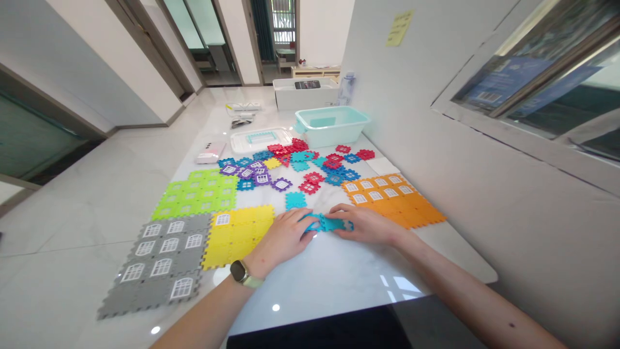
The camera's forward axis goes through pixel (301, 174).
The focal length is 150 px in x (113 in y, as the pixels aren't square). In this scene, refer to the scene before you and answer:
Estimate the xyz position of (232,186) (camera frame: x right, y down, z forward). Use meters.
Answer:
(-0.201, 0.048, 0.437)

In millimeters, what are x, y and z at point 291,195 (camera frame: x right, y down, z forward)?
(-30, 79, 413)

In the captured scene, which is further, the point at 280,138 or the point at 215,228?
the point at 280,138

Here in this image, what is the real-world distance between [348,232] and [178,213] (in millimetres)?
411

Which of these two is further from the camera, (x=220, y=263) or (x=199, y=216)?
(x=199, y=216)

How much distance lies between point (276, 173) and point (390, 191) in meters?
0.337

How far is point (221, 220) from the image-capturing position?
0.357 meters

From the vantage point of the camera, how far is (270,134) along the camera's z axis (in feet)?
2.064

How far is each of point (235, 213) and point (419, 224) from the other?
1.449 ft

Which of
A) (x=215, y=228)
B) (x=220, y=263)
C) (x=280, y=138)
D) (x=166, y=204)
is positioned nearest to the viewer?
(x=220, y=263)

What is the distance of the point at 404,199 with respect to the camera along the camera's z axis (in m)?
0.402

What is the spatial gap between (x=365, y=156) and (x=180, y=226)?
1.959 ft

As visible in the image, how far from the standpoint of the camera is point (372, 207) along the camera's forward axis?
383 millimetres

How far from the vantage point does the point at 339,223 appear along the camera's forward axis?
0.349 m

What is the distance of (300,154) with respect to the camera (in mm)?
524

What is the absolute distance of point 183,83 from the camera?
2.517m

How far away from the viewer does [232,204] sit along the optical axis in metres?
0.394

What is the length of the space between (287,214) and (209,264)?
190 mm

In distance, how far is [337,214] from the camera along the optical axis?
0.321 metres

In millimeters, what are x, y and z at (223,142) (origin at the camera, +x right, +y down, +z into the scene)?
(-307, -161, 586)

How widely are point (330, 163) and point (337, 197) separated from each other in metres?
0.154

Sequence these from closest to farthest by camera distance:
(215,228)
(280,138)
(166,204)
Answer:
(215,228), (166,204), (280,138)
